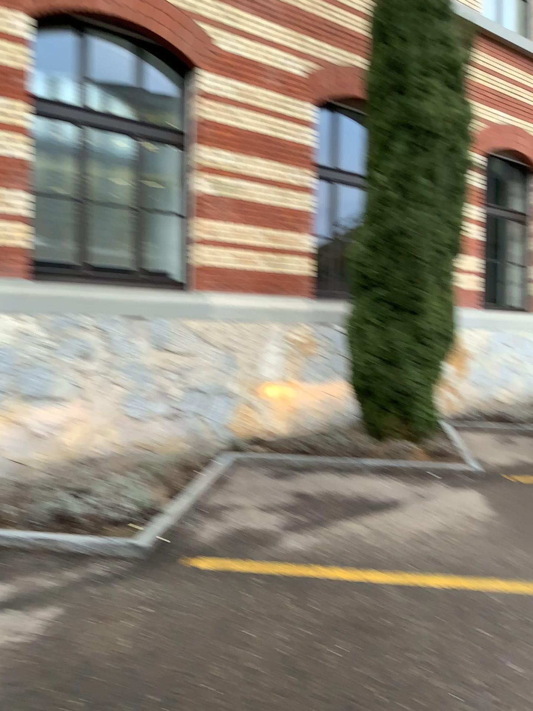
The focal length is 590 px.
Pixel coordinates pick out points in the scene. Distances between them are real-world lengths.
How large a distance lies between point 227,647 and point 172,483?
2.14m

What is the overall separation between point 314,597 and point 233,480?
188 centimetres

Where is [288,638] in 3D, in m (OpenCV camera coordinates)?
(0.10, 1.29, 2.61)

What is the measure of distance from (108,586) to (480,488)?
10.1 feet

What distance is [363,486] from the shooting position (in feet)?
15.6

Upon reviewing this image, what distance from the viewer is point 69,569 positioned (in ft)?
11.0

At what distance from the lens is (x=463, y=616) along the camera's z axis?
2.82 m

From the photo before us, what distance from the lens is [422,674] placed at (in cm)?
231

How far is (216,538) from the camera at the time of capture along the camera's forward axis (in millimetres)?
3775

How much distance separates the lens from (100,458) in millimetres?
4891

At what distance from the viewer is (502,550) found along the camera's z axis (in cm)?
377

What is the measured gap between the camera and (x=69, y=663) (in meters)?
2.38

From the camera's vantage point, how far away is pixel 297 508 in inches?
172

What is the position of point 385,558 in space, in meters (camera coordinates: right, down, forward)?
(0.71, 1.24, 3.48)

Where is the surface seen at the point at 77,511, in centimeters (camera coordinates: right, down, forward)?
(-122, 106, 384)
